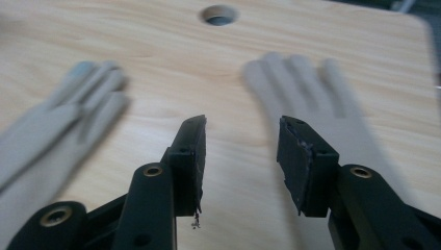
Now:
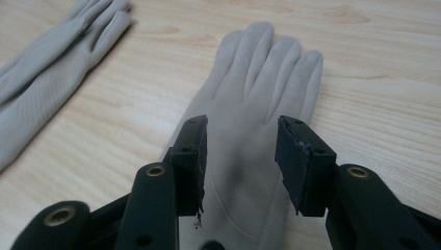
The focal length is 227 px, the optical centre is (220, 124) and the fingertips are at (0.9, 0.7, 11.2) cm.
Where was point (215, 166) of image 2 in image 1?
out of view
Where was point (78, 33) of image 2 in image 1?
[66, 126]
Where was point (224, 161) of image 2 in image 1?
out of view
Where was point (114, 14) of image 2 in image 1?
[106, 96]
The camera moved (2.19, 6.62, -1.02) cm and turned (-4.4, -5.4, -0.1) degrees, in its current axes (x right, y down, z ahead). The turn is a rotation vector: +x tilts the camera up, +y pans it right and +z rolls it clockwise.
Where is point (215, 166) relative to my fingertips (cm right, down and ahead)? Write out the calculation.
In image 1: out of view, so can't triangulate
Depth: about 12.4 cm
Right of the camera = (x - centre x) * depth / focal length = (215 - 220) * 12.4 / 227 = -0.3 cm
Down from the camera = (y - centre y) * depth / focal length = (166 - 124) * 12.4 / 227 = 2.3 cm
Offset = (right, down, depth) - fingertips = (-0.3, 2.3, 12.4) - (0.9, 0.7, 11.2) = (-1.2, 1.6, 1.2) cm
Would the fingertips close on that exact spot? no
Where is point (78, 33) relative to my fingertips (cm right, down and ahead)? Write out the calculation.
In image 1: (66, 126)
Lens distortion: small
Corrected for the turn = (66, 126) rotated by (4.4, 5.4, 0.1) degrees = (95, 109)
Shift in y = 109 - 33 = 76 px
Pixels from centre = 109 - 124 = -15 px
Depth = (focal length * move down - pixels from centre * move ahead) / shift = (227 * 6.62 - (-15) * (-1.02)) / 76 = (1502.74 - 15.3) / 76 = 1487.44 / 76 = 19.6 cm
Right of the camera = (x - centre x) * depth / focal length = (78 - 220) * 19.6 / 227 = -12.3 cm
Down from the camera = (y - centre y) * depth / focal length = (33 - 124) * 19.6 / 227 = -7.9 cm
Offset = (right, down, depth) - fingertips = (-12.3, -7.9, 19.6) - (0.9, 0.7, 11.2) = (-13.2, -8.6, 8.4) cm
Would the fingertips close on that exact spot? no
